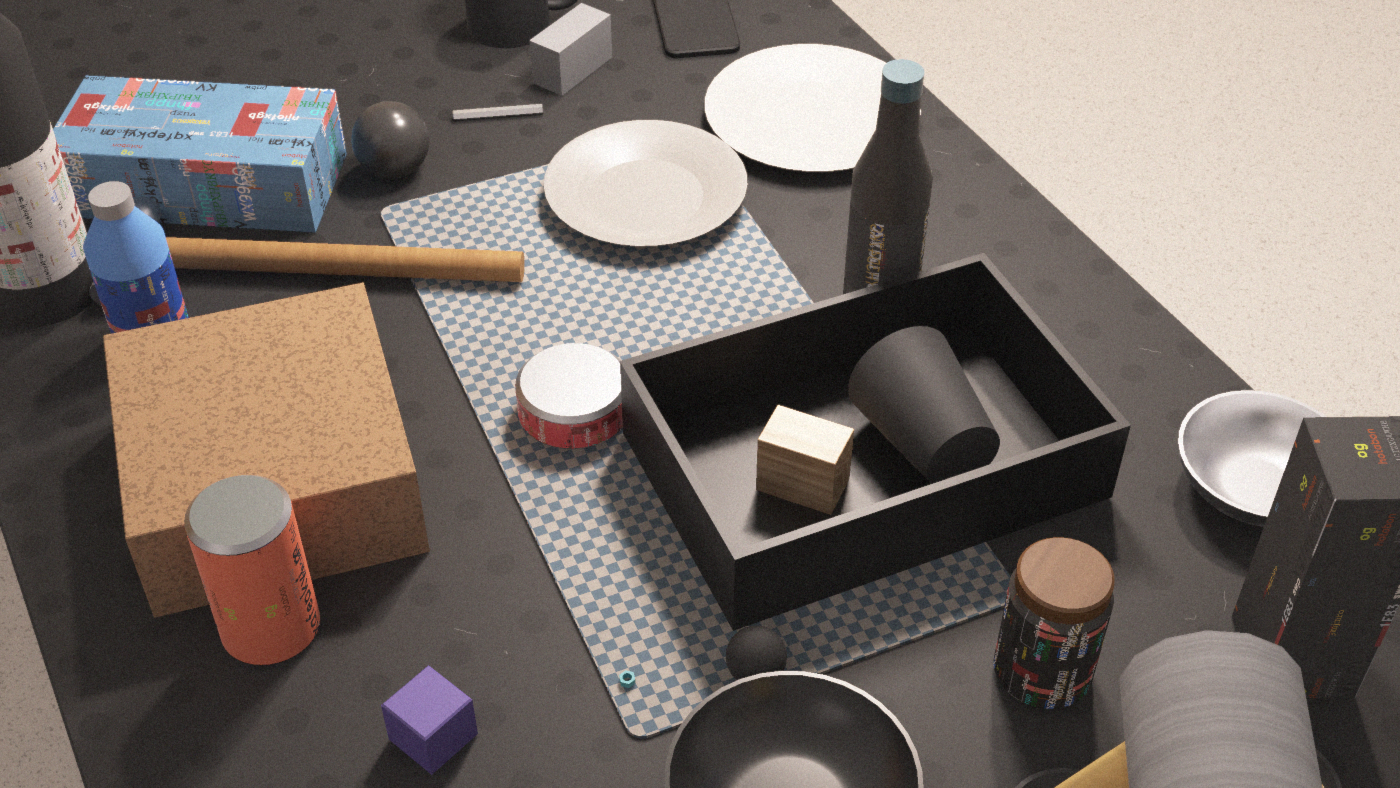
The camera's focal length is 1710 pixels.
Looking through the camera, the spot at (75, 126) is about 1.432 m away.
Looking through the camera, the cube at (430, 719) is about 1.051 m away.
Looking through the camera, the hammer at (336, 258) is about 1.382 m away.
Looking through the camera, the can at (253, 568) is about 1.056 m away.
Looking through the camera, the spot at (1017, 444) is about 1.263 m away.
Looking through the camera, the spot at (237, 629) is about 1.098 m away.
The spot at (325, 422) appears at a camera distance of 1.170 m.
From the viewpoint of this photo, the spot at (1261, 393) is 1.256 m away.
